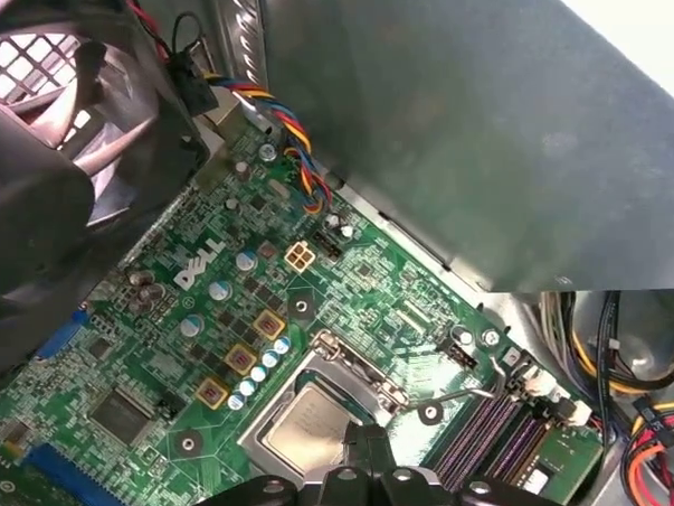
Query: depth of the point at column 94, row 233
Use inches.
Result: Approx. 5 in.
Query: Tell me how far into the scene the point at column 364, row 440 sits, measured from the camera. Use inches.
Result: Approx. 5 in.
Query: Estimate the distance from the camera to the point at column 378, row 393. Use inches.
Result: Approx. 8 in.
